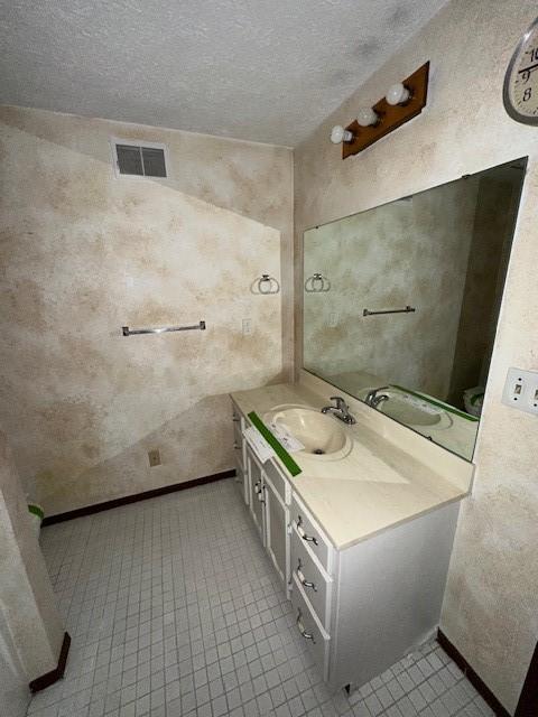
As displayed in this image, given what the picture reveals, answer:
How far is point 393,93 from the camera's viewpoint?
40.6 inches

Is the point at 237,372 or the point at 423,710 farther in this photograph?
the point at 237,372

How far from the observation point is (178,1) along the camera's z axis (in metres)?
0.90

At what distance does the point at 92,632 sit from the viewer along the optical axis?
52.9 inches

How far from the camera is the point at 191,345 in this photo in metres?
1.98

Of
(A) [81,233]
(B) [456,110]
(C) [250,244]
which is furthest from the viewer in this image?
(C) [250,244]

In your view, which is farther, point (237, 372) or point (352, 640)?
point (237, 372)

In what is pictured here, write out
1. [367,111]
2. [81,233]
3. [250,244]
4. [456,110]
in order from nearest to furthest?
[456,110] → [367,111] → [81,233] → [250,244]

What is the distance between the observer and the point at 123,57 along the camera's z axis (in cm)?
113

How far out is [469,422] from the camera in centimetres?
106

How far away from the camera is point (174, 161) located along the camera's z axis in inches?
67.4

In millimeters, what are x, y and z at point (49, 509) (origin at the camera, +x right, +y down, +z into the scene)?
(-1472, 1012, 1912)

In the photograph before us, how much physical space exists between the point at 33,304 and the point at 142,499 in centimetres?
151

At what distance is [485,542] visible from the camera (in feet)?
3.33

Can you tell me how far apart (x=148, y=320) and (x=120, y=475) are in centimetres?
112

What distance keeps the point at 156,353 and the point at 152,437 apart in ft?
2.02

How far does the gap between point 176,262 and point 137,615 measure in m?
1.93

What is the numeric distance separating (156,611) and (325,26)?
102 inches

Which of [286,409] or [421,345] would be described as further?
[286,409]

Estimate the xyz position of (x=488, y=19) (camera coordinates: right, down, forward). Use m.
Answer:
(0.64, -0.99, 0.83)

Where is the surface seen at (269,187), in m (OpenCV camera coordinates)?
(0.00, -1.17, 1.95)

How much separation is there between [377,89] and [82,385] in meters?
2.20

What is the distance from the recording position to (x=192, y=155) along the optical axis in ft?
5.71
